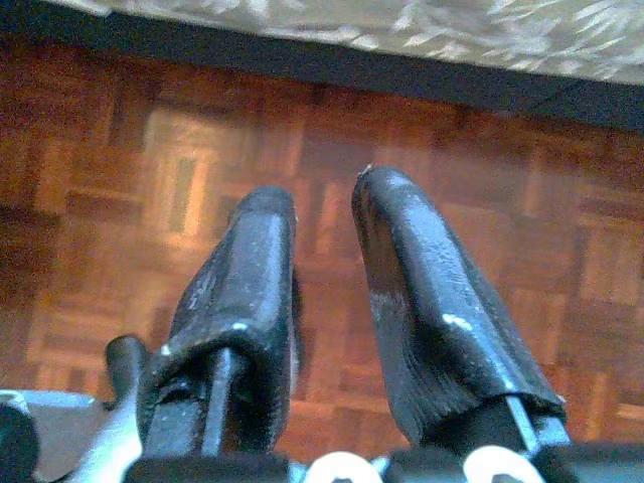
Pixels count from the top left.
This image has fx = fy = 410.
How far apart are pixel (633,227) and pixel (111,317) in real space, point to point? Around 987 mm.
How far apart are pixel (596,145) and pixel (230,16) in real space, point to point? Around 728 mm.
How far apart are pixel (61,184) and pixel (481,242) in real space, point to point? Around 760 mm.
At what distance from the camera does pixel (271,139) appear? Around 711 mm.
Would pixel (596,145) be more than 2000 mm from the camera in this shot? No.
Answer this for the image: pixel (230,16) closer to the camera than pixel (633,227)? Yes.
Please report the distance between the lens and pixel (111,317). Around 702 mm.
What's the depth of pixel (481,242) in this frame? Around 744 mm.
